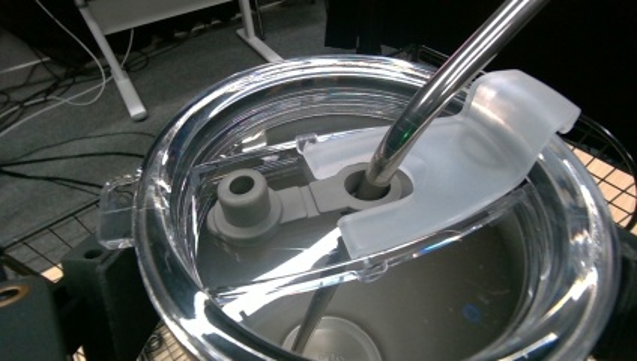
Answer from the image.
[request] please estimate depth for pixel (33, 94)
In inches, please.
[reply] 64in.
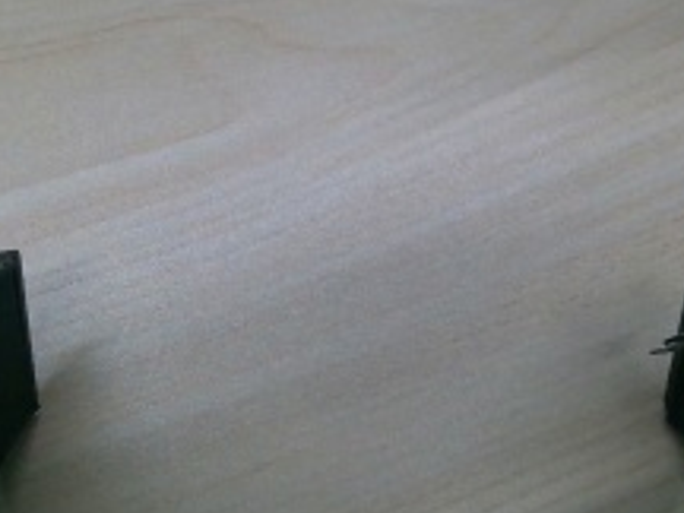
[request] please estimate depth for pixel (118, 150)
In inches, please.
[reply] 5in.
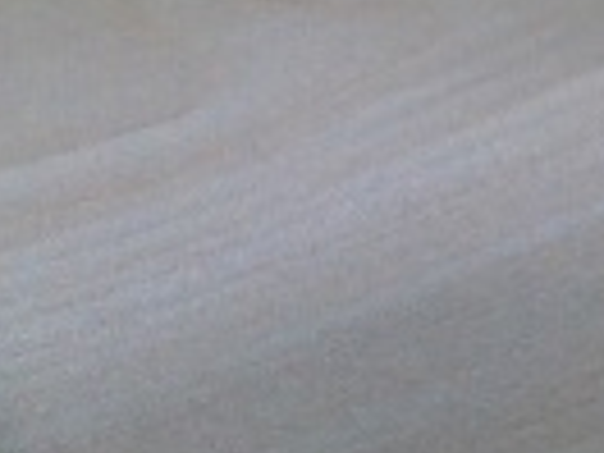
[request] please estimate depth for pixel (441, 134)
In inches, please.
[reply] 5in.
